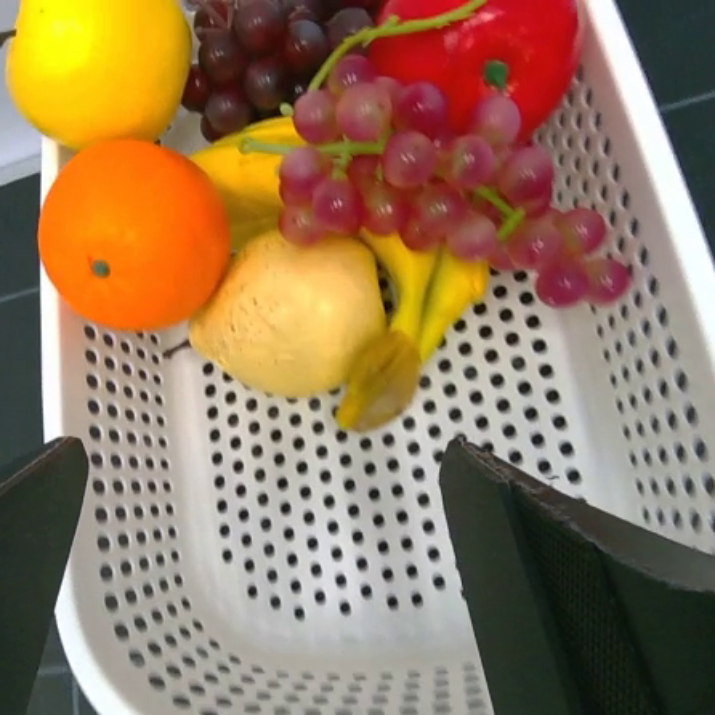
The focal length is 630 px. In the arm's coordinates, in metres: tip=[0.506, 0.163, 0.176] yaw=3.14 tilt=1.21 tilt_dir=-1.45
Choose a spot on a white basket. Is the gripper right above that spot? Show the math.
White basket: pixel (286, 674)
Where the gripper would land: (367, 521)
Offset right in the image ≈ -0.034 m
Offset up in the image ≈ -0.063 m
Image right, in the arm's axes = (cos(yaw), sin(yaw)) = (cos(3.14), sin(3.14)) = (-1.000, 0.002)
Image up, in the arm's axes = (-sin(yaw), cos(yaw)) = (-0.002, -1.000)
Move = offset right × image right + offset up × image up = -0.034 × (-1.000, 0.002) + (-0.063) × (-0.002, -1.000) = (0.034, 0.063) m
Goal = tip + move = (0.506, 0.163) + (0.034, 0.063) = (0.540, 0.226) m
Length of the move = √(0.034² + 0.063²) = 0.072 m
Lined up (within 0.02 m)? 0.072 ≥ 0.02, so no
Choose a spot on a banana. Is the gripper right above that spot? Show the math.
Banana: pixel (398, 353)
Where the gripper would land: (367, 521)
Offset right in the image ≈ 0.023 m
Offset up in the image ≈ 0.060 m
Image right, in the arm's axes = (cos(yaw), sin(yaw)) = (cos(3.14), sin(3.14)) = (-1.000, 0.002)
Image up, in the arm's axes = (-sin(yaw), cos(yaw)) = (-0.002, -1.000)
Move = offset right × image right + offset up × image up = 0.023 × (-1.000, 0.002) + 0.060 × (-0.002, -1.000) = (-0.023, -0.060) m
Goal = tip + move = (0.506, 0.163) + (-0.023, -0.060) = (0.483, 0.103) m
Length of the move = √((-0.023)² + (-0.060)²) = 0.064 m
Lined up (within 0.02 m)? 0.064 ≥ 0.02, so no
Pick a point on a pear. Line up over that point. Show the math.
Pear: pixel (294, 311)
Where the gripper would land: (367, 521)
Offset right in the image ≈ -0.014 m
Offset up in the image ≈ 0.076 m
Image right, in the arm's axes = (cos(yaw), sin(yaw)) = (cos(3.14), sin(3.14)) = (-1.000, 0.002)
Image up, in the arm's axes = (-sin(yaw), cos(yaw)) = (-0.002, -1.000)
Move = offset right × image right + offset up × image up = -0.014 × (-1.000, 0.002) + 0.076 × (-0.002, -1.000) = (0.014, -0.076) m
Goal = tip + move = (0.506, 0.163) + (0.014, -0.076) = (0.520, 0.087) m
Length of the move = √(0.014² + (-0.076)²) = 0.077 m
Lined up already (within 0.02 m)? 0.077 ≥ 0.02, so no
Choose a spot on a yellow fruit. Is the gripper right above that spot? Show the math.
Yellow fruit: pixel (96, 61)
Where the gripper would land: (367, 521)
Offset right in the image ≈ -0.075 m
Offset up in the image ≈ 0.163 m
Image right, in the arm's axes = (cos(yaw), sin(yaw)) = (cos(3.14), sin(3.14)) = (-1.000, 0.002)
Image up, in the arm's axes = (-sin(yaw), cos(yaw)) = (-0.002, -1.000)
Move = offset right × image right + offset up × image up = -0.075 × (-1.000, 0.002) + 0.163 × (-0.002, -1.000) = (0.075, -0.163) m
Goal = tip + move = (0.506, 0.163) + (0.075, -0.163) = (0.581, 0.000) m
Length of the move = √(0.075² + (-0.163)²) = 0.179 m
Lined up (within 0.02 m)? 0.179 ≥ 0.02, so no
